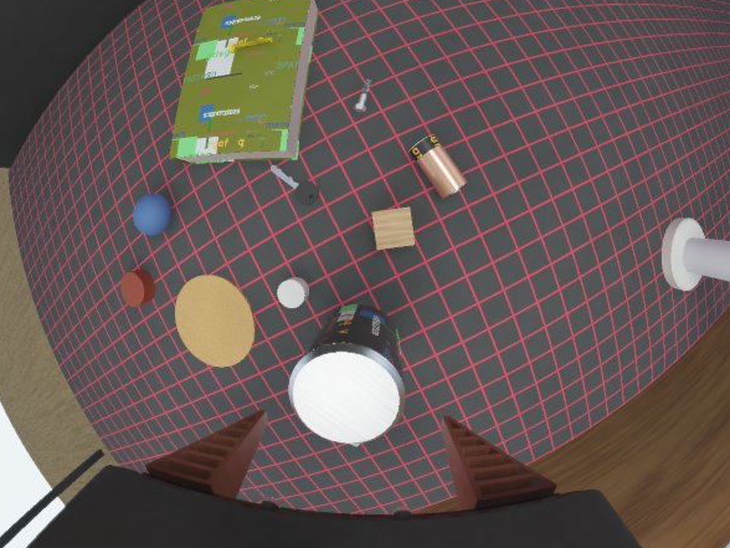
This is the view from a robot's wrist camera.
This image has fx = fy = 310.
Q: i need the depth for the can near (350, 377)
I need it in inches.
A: 7.0
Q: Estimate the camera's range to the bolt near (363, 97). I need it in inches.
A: 9.9
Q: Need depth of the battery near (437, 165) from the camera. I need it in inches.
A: 9.4
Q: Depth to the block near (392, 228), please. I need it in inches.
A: 9.6
